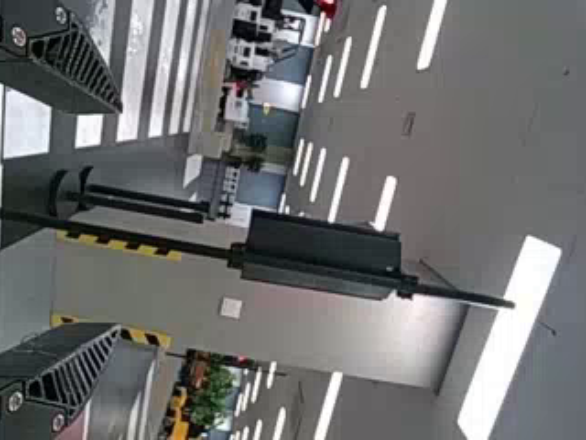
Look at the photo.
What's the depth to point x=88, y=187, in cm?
Roughly 249.0 cm from the viewpoint.
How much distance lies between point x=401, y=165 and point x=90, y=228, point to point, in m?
Best guess: 3.320 m.
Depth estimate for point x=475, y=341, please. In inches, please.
I'd estimate 97.0 in.
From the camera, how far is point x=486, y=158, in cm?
Point x=486, y=158 sits about 279.8 cm away.
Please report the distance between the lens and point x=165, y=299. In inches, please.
Its depth is about 95.8 in.
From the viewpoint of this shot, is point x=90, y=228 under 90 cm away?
No.
